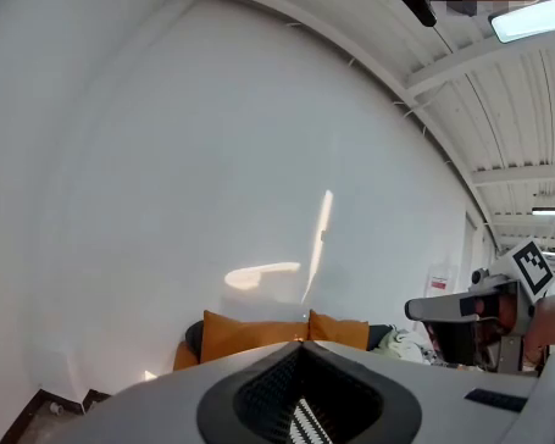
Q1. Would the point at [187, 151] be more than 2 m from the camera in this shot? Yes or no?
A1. No

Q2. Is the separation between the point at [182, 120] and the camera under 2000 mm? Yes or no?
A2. Yes

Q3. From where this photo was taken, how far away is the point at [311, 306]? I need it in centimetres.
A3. About 96.6 cm.

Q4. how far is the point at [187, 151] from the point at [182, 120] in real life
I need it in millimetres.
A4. My estimate is 167 mm.

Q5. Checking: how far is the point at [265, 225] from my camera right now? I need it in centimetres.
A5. It's 91.2 cm away.

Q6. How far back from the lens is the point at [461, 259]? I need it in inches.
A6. The depth is 74.4 in.

